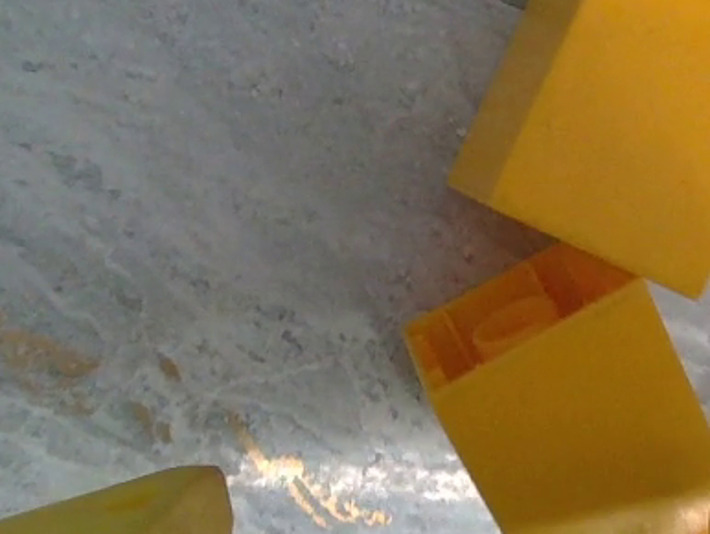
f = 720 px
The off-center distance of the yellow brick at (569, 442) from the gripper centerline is 1.3 centimeters right.
